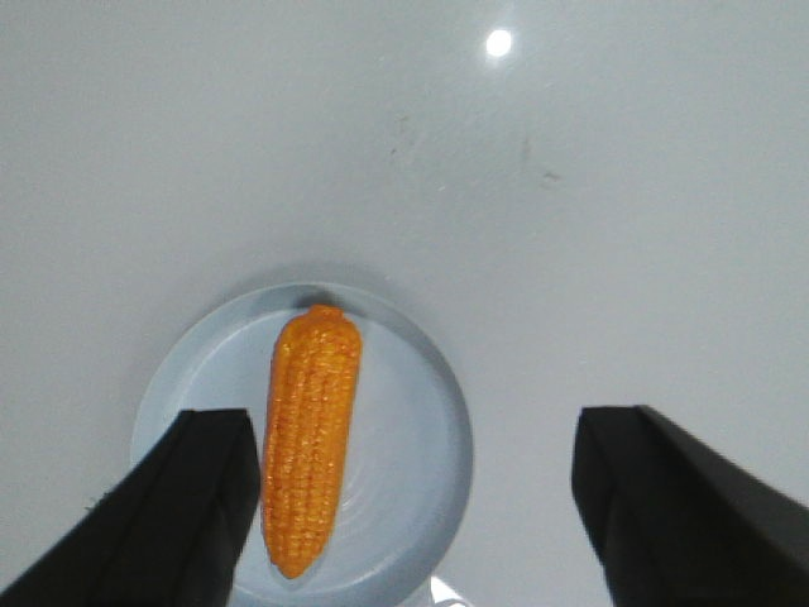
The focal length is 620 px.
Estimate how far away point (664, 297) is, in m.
0.35
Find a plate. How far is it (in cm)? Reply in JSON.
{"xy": [408, 464], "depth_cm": 34.7}
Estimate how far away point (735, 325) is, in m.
0.35
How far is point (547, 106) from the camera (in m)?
0.37
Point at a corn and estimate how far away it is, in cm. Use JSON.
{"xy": [319, 347], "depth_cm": 31.5}
